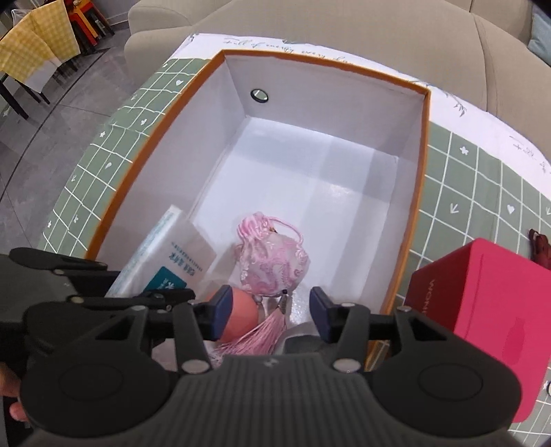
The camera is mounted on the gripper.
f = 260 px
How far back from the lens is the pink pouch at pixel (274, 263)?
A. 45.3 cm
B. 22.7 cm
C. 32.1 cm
B.
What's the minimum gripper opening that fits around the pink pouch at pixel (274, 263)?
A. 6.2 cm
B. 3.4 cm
A.
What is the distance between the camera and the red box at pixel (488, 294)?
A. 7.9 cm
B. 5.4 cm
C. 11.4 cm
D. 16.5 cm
C.
